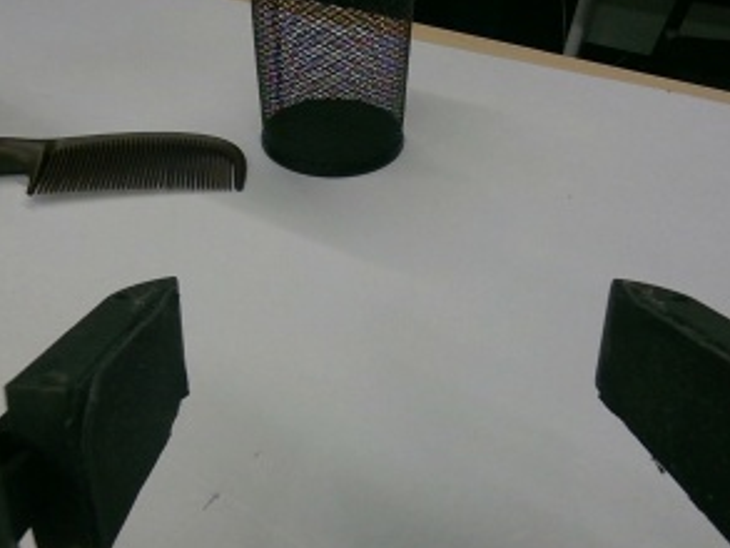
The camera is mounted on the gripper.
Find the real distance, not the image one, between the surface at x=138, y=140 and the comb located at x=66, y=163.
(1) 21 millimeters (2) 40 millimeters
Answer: 2
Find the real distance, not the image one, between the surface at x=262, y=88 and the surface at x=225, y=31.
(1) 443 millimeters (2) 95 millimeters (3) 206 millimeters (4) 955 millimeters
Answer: 3
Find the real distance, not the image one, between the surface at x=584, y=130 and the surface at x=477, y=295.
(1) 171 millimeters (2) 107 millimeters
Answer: 1
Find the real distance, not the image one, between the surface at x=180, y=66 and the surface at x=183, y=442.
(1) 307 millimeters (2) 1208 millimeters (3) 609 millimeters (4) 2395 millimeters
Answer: 1
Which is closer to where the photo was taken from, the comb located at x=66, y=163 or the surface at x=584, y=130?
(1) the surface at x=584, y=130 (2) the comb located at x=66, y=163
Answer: 2
